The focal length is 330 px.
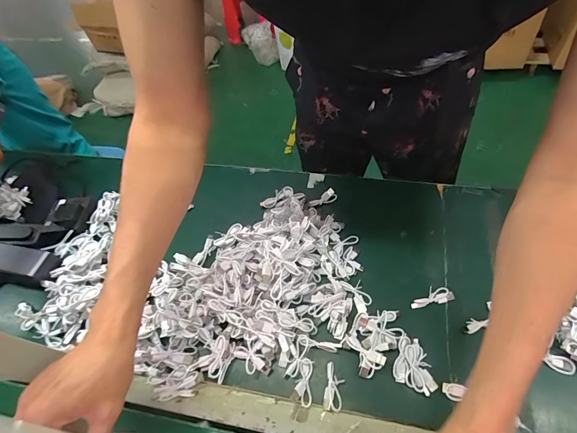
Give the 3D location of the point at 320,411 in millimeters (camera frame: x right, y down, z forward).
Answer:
(44, 256, 437)

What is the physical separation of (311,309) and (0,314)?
52.6 centimetres

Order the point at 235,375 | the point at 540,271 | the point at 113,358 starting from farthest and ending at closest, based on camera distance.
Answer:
1. the point at 235,375
2. the point at 113,358
3. the point at 540,271

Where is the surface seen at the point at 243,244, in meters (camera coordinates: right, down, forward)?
(-0.072, 0.047, 0.578)

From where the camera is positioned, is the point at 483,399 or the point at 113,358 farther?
the point at 113,358

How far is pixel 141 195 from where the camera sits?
0.396m

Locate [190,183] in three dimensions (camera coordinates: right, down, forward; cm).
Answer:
(-12.0, -4.1, 43.3)

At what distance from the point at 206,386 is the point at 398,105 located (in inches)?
21.54

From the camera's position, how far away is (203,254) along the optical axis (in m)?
0.599

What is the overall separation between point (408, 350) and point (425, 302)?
0.078m

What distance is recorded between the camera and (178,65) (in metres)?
0.347

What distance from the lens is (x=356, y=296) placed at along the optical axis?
507mm

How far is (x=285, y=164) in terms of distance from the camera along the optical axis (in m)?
1.899

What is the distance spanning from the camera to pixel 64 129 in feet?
3.334

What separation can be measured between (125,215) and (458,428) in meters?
0.397

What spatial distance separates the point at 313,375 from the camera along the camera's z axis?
18.48 inches

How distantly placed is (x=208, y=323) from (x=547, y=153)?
1.570 ft

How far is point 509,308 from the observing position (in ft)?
0.970

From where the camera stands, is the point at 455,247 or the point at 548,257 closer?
the point at 548,257

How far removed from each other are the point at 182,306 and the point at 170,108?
0.935 feet

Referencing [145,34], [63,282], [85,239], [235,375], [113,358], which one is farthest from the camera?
[85,239]

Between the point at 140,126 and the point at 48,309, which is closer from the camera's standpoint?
the point at 140,126

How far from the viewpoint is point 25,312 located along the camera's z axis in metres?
0.589
